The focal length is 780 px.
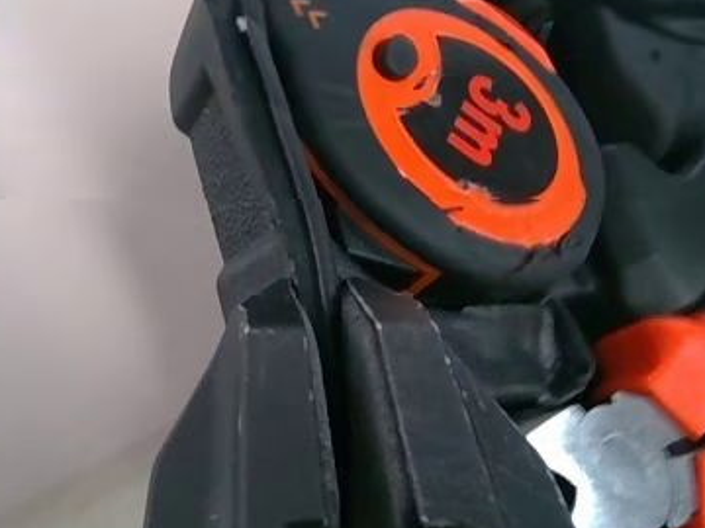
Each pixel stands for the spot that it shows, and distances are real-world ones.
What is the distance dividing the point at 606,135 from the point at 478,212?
0.171ft

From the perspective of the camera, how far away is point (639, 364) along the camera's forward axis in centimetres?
12.6

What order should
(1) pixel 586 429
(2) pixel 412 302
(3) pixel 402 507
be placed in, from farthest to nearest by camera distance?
(1) pixel 586 429 → (2) pixel 412 302 → (3) pixel 402 507

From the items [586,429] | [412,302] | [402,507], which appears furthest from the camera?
[586,429]

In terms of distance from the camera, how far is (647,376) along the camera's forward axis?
124 mm

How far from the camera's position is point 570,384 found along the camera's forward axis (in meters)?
0.123

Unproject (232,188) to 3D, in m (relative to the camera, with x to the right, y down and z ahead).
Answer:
(-0.017, -0.011, 0.108)

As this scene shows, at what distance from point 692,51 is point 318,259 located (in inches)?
3.89

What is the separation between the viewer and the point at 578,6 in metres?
0.155

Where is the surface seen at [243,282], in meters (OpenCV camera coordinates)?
(-0.015, 0.003, 0.107)

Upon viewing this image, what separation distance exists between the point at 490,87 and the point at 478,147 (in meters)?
0.014

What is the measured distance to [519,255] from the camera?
0.369 feet

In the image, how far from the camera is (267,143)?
0.101m

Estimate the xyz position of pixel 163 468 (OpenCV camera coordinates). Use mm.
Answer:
(-16, 17, 64)

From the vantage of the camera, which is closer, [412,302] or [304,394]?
[304,394]

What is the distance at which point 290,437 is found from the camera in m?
0.066

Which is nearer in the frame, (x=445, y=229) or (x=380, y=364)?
(x=380, y=364)

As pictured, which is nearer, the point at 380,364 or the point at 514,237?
the point at 380,364

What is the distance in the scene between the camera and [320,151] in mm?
106

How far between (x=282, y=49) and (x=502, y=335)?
0.172ft

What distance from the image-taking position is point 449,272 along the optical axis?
0.347ft

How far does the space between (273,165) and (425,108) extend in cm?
2.7

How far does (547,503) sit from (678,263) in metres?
0.081
